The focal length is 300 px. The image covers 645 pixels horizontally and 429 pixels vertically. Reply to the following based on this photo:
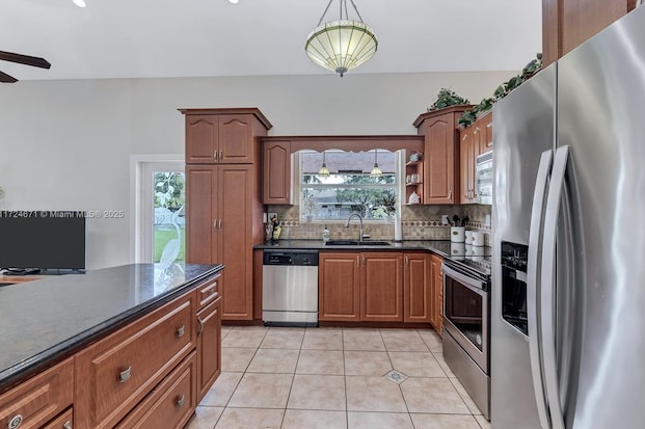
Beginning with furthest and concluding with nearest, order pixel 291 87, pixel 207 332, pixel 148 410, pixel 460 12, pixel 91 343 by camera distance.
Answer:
pixel 291 87 > pixel 460 12 > pixel 207 332 > pixel 148 410 > pixel 91 343

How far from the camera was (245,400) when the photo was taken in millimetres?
2112

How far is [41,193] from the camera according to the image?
167 inches

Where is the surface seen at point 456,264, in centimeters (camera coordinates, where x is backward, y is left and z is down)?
(-236, -106, 39)

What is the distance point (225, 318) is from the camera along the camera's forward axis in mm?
3442

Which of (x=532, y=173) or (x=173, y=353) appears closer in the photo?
(x=532, y=173)

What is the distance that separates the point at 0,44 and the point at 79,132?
1247mm

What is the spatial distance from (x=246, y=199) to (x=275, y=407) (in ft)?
7.02

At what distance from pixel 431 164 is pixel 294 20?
233 centimetres

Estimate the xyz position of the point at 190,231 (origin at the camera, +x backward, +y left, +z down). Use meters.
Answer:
(-3.48, 1.53, 0.19)

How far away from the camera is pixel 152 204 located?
4.27 m

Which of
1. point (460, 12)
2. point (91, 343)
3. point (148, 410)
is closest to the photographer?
point (91, 343)

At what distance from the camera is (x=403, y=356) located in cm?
276

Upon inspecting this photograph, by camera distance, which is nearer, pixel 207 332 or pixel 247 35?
pixel 207 332

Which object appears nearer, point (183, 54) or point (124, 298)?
point (124, 298)

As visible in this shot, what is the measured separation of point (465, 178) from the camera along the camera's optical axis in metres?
3.25

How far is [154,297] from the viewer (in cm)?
137

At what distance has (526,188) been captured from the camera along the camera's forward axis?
1.12 m

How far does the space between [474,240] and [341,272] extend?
1.46 metres

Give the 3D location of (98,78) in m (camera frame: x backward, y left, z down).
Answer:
(-4.21, 3.15, -1.91)

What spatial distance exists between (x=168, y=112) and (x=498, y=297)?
177 inches

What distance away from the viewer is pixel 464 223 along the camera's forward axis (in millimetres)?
3869

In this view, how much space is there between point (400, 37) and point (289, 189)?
2.28 metres
